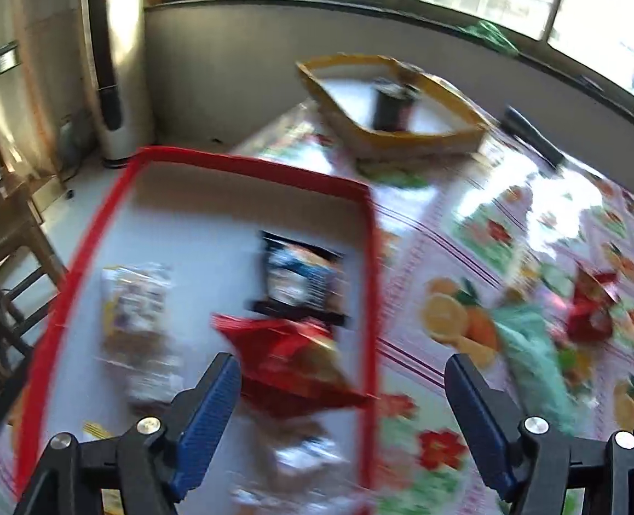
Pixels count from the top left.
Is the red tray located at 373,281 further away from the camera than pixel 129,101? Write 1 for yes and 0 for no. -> 0
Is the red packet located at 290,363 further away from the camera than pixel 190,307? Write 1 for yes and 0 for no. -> 0
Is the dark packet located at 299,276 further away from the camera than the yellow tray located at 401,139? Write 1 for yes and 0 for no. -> 0
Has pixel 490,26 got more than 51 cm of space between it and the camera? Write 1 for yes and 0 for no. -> 1
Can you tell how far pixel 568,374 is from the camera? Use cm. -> 21.8 cm
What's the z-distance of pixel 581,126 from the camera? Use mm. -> 925 mm
